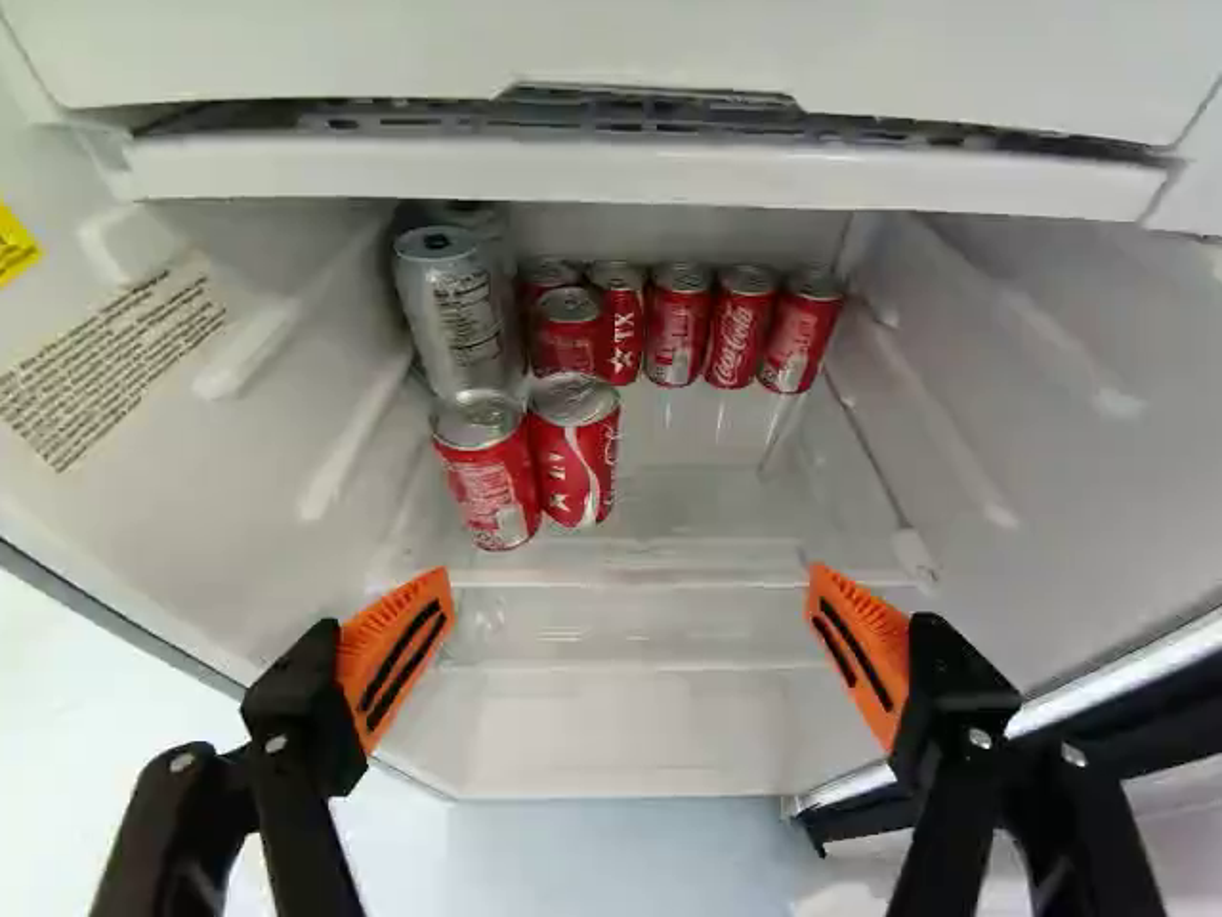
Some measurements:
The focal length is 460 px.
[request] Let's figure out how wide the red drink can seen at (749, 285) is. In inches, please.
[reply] It's about 1.9 in across.
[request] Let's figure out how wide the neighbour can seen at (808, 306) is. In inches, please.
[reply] It's about 1.9 in across.
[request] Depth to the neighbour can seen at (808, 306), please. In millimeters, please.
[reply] The depth is 386 mm.
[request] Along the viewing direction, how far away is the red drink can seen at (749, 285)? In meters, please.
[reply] About 0.392 m from the camera.
